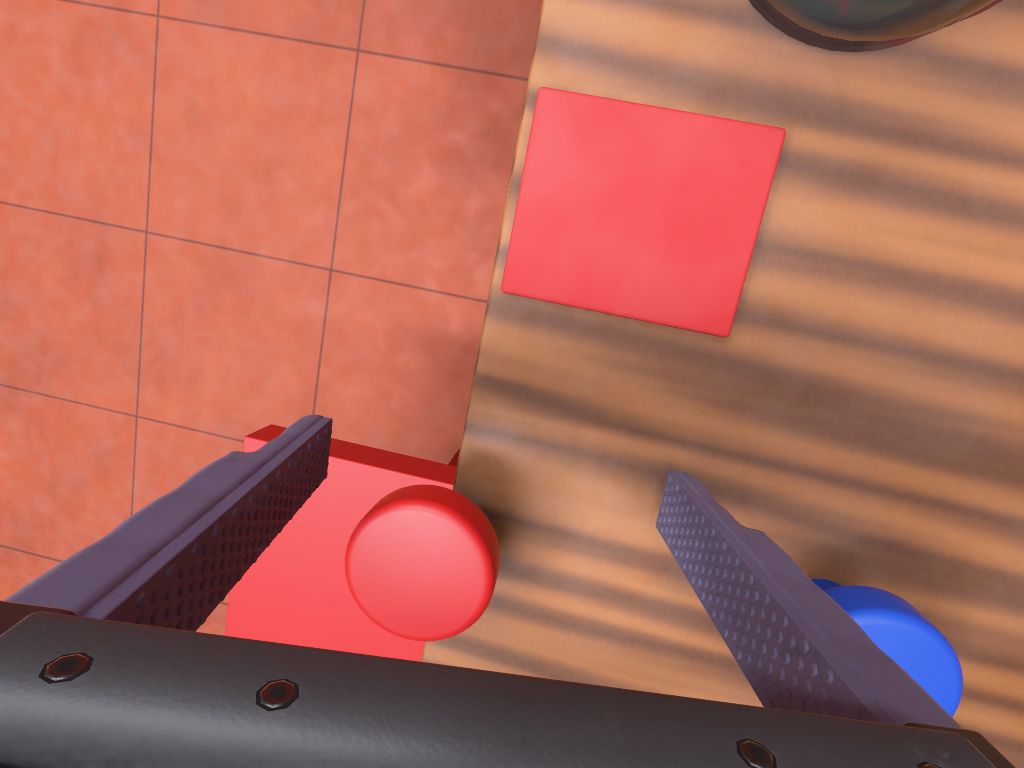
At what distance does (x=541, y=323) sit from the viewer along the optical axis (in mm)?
214

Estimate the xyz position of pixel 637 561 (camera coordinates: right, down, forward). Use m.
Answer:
(0.053, 0.076, 0.227)

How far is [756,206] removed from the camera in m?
0.193

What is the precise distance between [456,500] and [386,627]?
0.176ft

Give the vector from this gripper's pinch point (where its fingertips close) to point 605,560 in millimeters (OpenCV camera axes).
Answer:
(45, 41, 23)

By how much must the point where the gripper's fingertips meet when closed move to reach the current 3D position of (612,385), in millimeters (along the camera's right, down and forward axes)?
(46, -34, 9)

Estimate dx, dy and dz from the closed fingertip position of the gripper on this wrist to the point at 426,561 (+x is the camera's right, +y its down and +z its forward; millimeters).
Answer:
(-25, 28, -17)

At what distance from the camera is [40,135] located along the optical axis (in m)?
1.025

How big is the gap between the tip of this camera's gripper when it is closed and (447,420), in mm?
840

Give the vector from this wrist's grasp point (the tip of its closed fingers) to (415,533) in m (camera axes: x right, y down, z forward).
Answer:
(-0.029, 0.018, -0.018)

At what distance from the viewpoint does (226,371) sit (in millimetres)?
1071

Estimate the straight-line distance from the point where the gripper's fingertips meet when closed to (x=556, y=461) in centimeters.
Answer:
3.0

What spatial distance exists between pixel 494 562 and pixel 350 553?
52 millimetres

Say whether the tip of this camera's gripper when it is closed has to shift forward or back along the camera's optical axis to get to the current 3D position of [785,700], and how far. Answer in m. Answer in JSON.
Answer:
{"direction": "back", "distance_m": 0.090}

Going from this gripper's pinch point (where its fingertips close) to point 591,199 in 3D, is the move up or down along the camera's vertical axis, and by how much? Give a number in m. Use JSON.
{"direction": "up", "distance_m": 0.103}

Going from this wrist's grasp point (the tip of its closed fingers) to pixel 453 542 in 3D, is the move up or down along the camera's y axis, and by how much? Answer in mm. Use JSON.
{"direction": "down", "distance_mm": 21}

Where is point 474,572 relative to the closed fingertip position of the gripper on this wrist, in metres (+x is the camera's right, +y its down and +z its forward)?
(-0.008, 0.032, -0.018)

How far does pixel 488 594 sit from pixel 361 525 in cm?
5.1

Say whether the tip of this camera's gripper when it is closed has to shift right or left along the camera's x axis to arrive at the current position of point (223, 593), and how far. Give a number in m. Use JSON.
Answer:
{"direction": "left", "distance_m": 0.063}

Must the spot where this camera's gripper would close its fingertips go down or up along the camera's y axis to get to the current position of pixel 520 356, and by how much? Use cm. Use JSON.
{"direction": "up", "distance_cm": 4.6}
